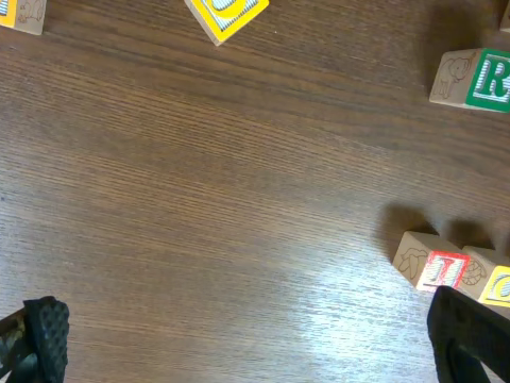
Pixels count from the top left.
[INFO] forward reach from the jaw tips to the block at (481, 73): 12.5 cm
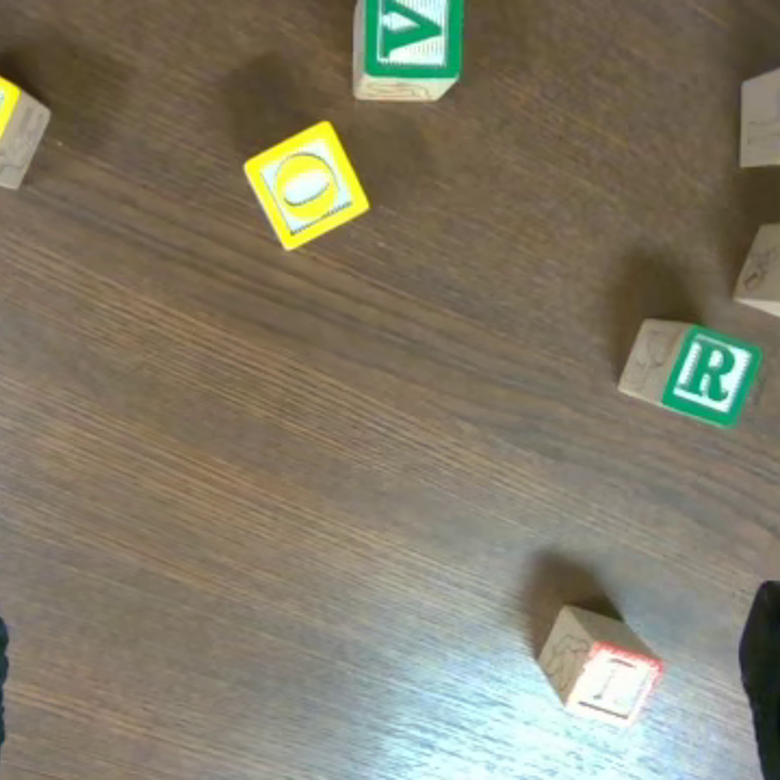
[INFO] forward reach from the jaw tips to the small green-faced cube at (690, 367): 15.2 cm
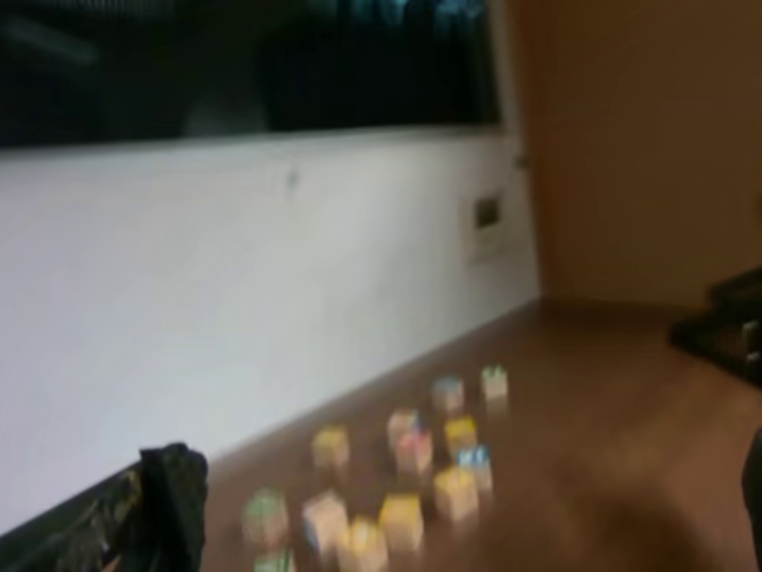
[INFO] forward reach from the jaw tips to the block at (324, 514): 26.7 cm
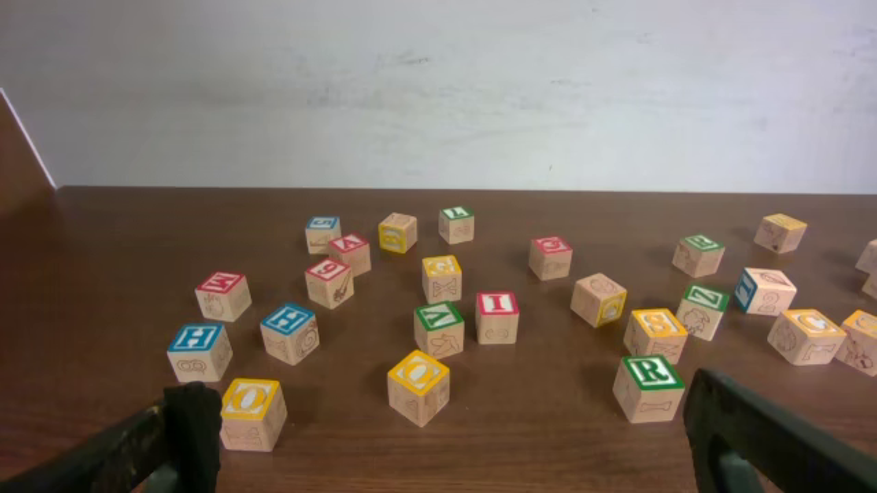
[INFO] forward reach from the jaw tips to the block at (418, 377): 15.1 cm
